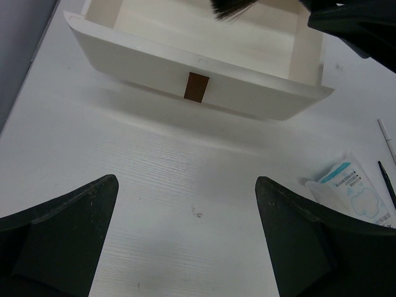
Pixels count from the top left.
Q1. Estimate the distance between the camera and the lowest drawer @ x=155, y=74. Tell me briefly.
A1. Estimated at 26.0 cm.

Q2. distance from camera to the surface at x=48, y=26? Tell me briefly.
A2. Roughly 36.4 cm.

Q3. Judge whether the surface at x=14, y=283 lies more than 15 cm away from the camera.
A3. No.

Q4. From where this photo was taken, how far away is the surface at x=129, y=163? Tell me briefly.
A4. Maybe 33.7 cm.

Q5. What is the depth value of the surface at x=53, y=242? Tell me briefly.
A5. Depth: 8.4 cm.

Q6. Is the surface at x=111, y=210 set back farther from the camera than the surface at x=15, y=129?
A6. No.

